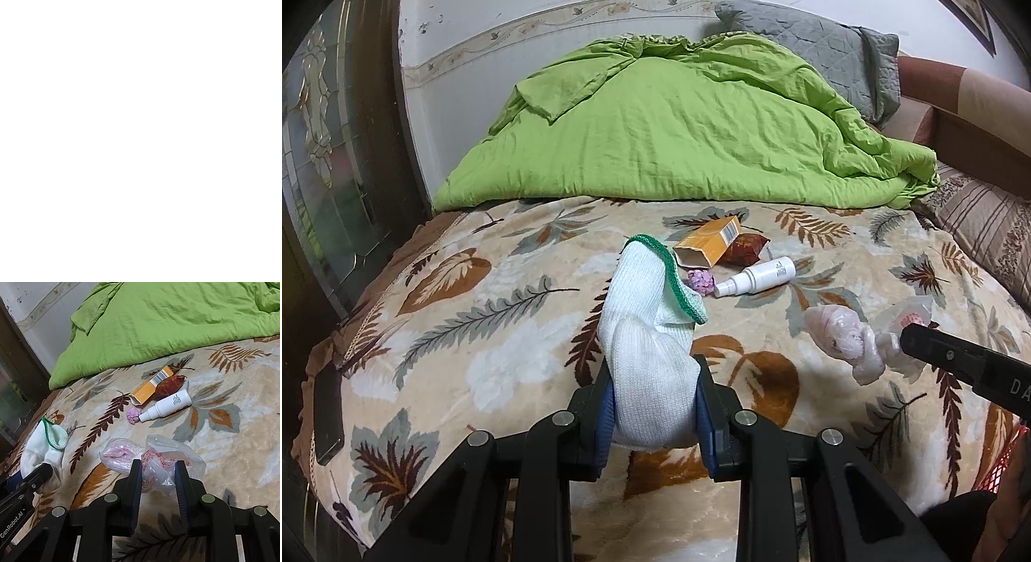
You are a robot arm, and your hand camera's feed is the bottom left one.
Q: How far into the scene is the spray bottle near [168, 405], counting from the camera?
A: 291 mm
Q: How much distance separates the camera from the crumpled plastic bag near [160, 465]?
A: 126 mm
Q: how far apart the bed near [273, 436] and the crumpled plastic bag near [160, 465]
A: 159 mm
